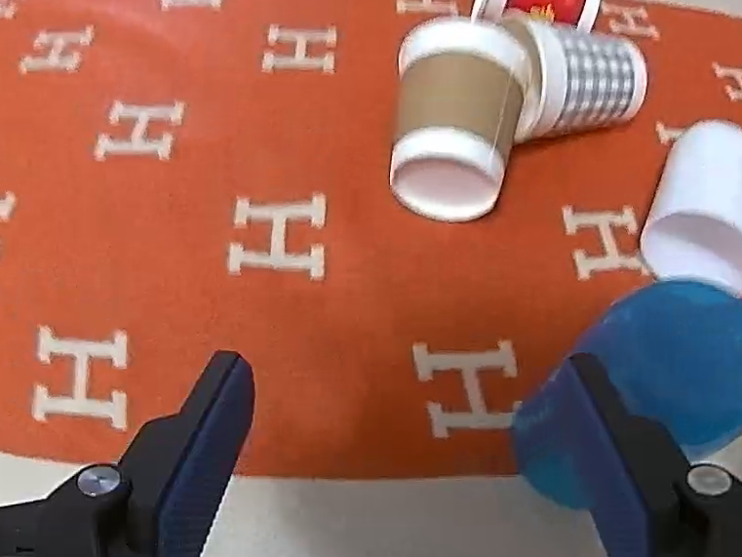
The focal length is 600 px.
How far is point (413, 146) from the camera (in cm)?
27.9
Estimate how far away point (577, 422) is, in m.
0.108
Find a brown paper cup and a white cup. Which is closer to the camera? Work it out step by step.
Brown paper cup: at (463, 72), depth: about 29.5 cm
White cup: at (707, 222), depth: about 26.7 cm
Compare the depths: 26.7 < 29.5
Closer: white cup
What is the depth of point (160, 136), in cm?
32.2
